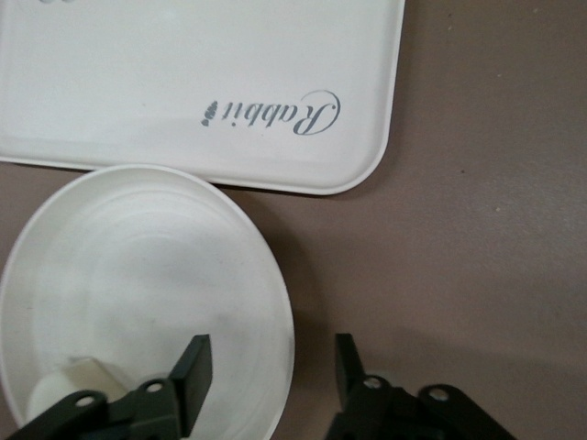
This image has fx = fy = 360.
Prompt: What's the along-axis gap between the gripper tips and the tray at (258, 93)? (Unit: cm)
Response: Approximately 6.2 cm

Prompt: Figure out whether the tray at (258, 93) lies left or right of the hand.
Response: Left

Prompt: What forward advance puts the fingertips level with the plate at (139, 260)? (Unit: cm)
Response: Approximately 5.0 cm

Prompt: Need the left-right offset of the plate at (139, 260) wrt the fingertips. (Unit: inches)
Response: Left 3.2 in

